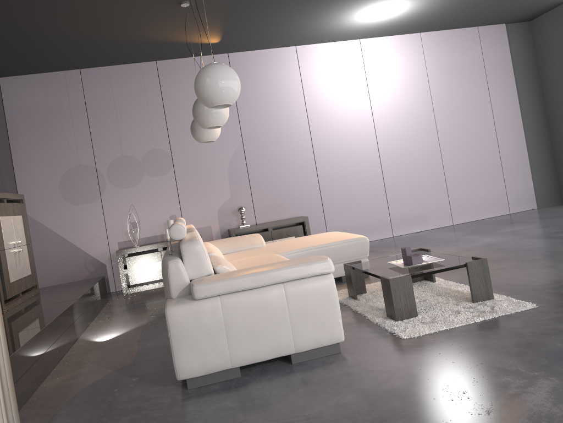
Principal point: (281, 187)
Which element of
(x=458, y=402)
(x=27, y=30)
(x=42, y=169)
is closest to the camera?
(x=458, y=402)

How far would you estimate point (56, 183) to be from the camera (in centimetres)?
638

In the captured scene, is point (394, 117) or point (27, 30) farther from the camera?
point (394, 117)

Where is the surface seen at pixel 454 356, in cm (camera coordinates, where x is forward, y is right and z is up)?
(239, 85, -83)

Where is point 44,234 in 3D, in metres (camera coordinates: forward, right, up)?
(6.33, -3.08, -0.61)

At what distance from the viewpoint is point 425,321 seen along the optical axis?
295 cm

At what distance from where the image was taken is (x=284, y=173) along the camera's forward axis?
6.99m

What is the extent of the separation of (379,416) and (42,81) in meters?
6.15

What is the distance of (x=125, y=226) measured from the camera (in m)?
6.53

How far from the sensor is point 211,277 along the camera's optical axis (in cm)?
267

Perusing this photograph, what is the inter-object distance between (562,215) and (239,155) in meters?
4.45

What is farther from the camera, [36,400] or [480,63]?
[480,63]

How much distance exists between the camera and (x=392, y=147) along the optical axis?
7330 millimetres

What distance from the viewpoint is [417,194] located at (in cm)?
737

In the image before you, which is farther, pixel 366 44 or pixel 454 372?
pixel 366 44

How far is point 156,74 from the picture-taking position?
22.0 ft

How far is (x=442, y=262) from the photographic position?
3.35 metres

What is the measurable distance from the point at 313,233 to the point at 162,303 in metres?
2.66

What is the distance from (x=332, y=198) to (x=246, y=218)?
4.26 ft

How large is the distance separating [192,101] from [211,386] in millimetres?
4872

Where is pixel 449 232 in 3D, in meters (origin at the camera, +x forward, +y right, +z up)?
(6.80, 2.34, -0.62)

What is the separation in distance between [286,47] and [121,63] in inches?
91.4

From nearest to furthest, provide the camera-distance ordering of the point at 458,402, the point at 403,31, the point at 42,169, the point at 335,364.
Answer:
the point at 458,402
the point at 335,364
the point at 42,169
the point at 403,31
